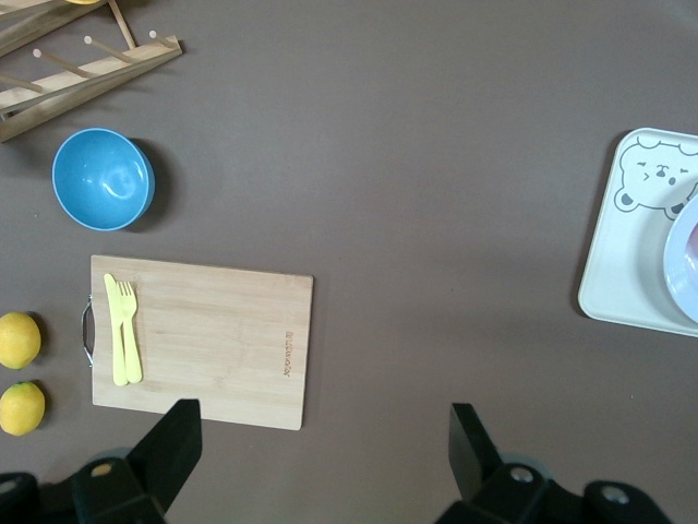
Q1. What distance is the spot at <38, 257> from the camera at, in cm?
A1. 63.1 cm

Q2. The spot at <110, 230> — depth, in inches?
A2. 22.3 in

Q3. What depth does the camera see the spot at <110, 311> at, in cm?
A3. 62.5 cm

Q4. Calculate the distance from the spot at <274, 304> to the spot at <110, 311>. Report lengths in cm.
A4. 24.8 cm

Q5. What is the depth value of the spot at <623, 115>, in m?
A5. 0.563 m

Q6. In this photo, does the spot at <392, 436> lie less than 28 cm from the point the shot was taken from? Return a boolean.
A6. False

